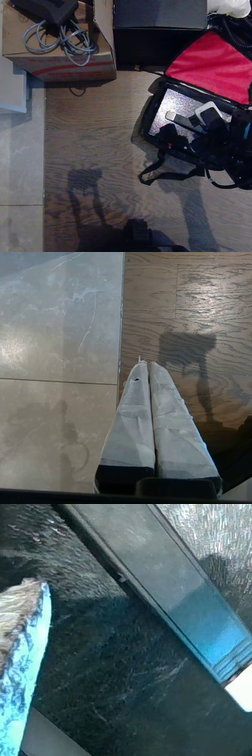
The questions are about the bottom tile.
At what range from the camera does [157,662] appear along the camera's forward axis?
0.668 feet

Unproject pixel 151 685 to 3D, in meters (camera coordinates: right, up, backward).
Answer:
(0.012, -0.026, -0.208)

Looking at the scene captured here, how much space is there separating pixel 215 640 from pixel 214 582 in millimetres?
26

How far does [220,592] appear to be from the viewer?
0.643 ft

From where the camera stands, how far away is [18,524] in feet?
0.575

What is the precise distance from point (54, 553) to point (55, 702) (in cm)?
6.8

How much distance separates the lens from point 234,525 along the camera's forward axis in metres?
0.188

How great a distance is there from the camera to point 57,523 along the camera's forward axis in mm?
177

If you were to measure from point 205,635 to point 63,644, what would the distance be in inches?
2.47

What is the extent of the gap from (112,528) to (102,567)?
0.020 metres

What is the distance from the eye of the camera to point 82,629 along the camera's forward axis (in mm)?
194

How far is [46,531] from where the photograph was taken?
0.177m

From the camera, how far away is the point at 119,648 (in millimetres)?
199

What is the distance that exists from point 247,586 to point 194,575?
3.2 centimetres

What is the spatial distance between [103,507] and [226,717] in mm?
121

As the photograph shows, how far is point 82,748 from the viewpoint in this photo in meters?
0.216

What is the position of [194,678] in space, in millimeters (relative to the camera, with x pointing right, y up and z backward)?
(33, -23, -209)

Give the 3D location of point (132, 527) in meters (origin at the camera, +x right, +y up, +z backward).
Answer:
(0.003, 0.040, -0.172)
